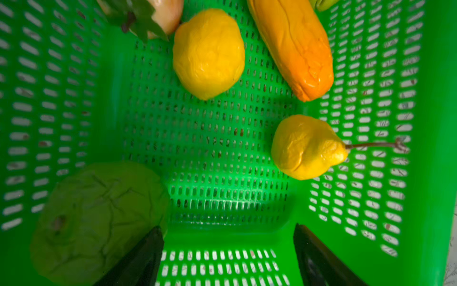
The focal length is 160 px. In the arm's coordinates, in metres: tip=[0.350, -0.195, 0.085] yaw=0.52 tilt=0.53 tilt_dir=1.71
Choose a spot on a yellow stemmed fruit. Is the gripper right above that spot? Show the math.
Yellow stemmed fruit: pixel (306, 147)
Spot straight below the gripper: (212, 199)
Error right in the picture ≈ 0.068 m
Error up in the picture ≈ 0.048 m
Picture right, in the arm's axes = (cos(yaw), sin(yaw)) = (cos(0.52), sin(0.52)) = (0.868, 0.497)
Picture up, in the arm's axes = (-sin(yaw), cos(yaw)) = (-0.497, 0.868)
Move = error right × picture right + error up × picture up = 0.068 × (0.868, 0.497) + 0.048 × (-0.497, 0.868) = (0.035, 0.075) m
New position = tip + move = (0.350, -0.195) + (0.035, 0.075) = (0.385, -0.120) m
Distance to move = √(0.035² + 0.075²) = 0.083 m
Lined up (within 0.02 m)? 0.083 ≥ 0.02, so no
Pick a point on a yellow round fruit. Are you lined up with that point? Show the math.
Yellow round fruit: pixel (209, 53)
Spot straight below the gripper: (212, 199)
Error right in the picture ≈ -0.010 m
Error up in the picture ≈ 0.106 m
Picture right, in the arm's axes = (cos(yaw), sin(yaw)) = (cos(0.52), sin(0.52)) = (0.868, 0.497)
Picture up, in the arm's axes = (-sin(yaw), cos(yaw)) = (-0.497, 0.868)
Move = error right × picture right + error up × picture up = -0.010 × (0.868, 0.497) + 0.106 × (-0.497, 0.868) = (-0.061, 0.087) m
New position = tip + move = (0.350, -0.195) + (-0.061, 0.087) = (0.289, -0.108) m
Distance to move = √((-0.061)² + 0.087²) = 0.106 m
Lined up (within 0.02 m)? 0.106 ≥ 0.02, so no
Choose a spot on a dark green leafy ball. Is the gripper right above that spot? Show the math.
Dark green leafy ball: pixel (96, 223)
Spot straight below the gripper: (212, 199)
Error right in the picture ≈ -0.067 m
Error up in the picture ≈ 0.013 m, after correcting for the viewing angle (in raw pixels, the point is below the landing spot)
Picture right, in the arm's axes = (cos(yaw), sin(yaw)) = (cos(0.52), sin(0.52)) = (0.868, 0.497)
Picture up, in the arm's axes = (-sin(yaw), cos(yaw)) = (-0.497, 0.868)
Move = error right × picture right + error up × picture up = -0.067 × (0.868, 0.497) + 0.013 × (-0.497, 0.868) = (-0.065, -0.022) m
New position = tip + move = (0.350, -0.195) + (-0.065, -0.022) = (0.285, -0.217) m
Distance to move = √((-0.065)² + (-0.022)²) = 0.069 m
Lined up (within 0.02 m)? 0.069 ≥ 0.02, so no
